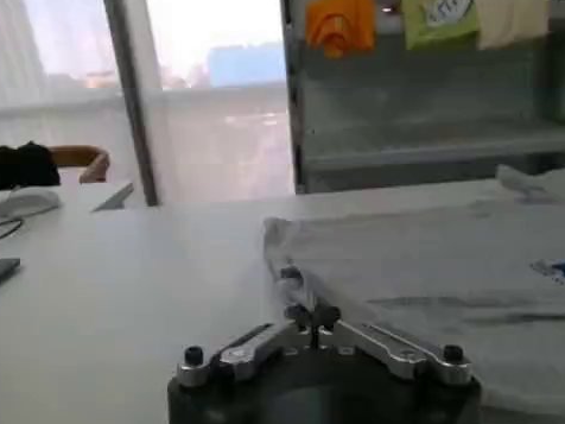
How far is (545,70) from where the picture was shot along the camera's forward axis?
55.59 inches

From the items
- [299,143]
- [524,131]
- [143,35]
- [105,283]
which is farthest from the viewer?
[143,35]

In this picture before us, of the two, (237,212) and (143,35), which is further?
(143,35)

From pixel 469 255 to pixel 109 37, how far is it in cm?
176.9

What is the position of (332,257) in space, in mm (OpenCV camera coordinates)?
(51, 46, 399)

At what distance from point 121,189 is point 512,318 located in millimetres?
710

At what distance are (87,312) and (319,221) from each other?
0.284 metres

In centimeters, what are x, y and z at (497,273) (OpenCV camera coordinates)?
(18.9, 5.4, 33.8)

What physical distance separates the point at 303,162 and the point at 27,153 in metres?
1.192

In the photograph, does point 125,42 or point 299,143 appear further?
point 125,42

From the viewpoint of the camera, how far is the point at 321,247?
426mm

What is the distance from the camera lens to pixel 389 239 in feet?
1.421

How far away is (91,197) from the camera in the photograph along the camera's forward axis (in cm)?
73.9

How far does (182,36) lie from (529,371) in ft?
5.694

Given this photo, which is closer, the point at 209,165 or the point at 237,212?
the point at 237,212

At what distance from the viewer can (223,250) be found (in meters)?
0.465

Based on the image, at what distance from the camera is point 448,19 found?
3.389 feet

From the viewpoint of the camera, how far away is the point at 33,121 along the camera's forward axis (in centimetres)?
179.6

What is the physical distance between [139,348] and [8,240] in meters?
0.390

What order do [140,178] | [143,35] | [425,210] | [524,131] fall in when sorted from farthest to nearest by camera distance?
1. [140,178]
2. [143,35]
3. [524,131]
4. [425,210]

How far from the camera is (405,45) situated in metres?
1.416

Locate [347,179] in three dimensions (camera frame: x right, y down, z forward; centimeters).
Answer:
(25.7, -12.7, 155.3)

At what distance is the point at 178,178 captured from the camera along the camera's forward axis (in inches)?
72.70
